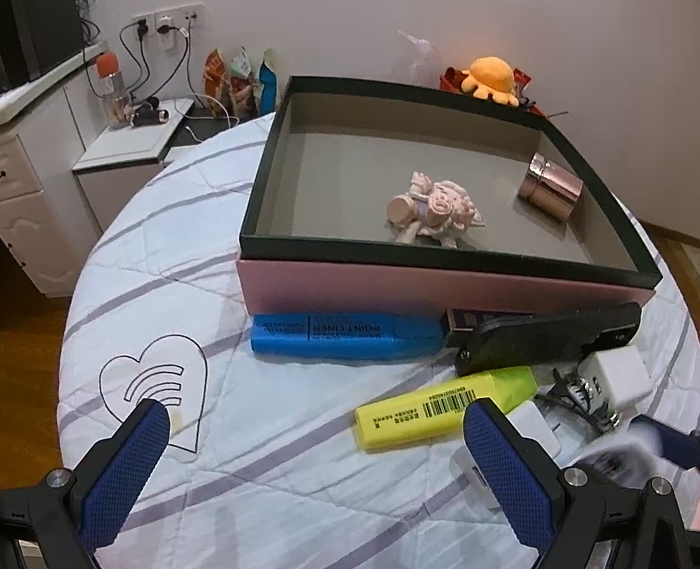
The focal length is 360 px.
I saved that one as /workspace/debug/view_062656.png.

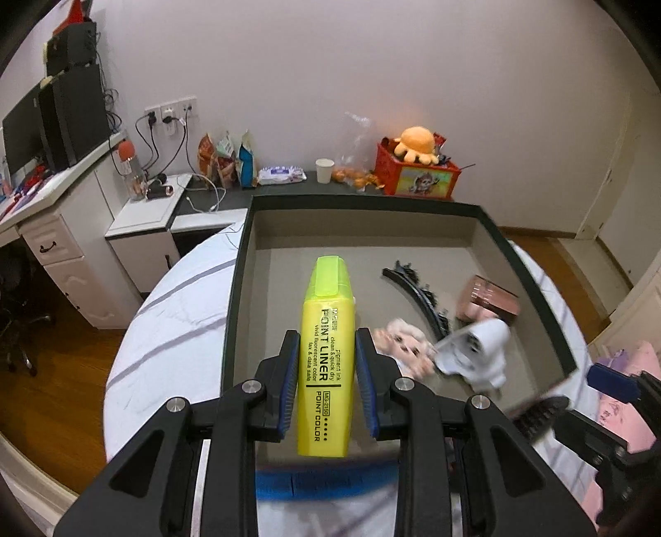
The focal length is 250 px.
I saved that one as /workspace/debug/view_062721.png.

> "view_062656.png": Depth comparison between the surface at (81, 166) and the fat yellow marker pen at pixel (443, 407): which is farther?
surface at (81, 166)
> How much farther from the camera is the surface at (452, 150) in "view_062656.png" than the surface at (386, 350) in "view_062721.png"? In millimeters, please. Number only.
179
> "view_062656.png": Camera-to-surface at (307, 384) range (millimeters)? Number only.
175
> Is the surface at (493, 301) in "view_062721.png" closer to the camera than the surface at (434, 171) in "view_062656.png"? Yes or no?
Yes
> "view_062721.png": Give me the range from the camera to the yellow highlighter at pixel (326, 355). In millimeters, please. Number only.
109
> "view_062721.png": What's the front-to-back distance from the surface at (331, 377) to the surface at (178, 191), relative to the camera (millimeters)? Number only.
766
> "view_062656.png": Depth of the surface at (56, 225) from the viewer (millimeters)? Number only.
738
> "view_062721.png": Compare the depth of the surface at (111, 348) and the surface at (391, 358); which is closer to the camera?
surface at (391, 358)
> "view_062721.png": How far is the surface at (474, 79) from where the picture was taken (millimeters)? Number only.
782
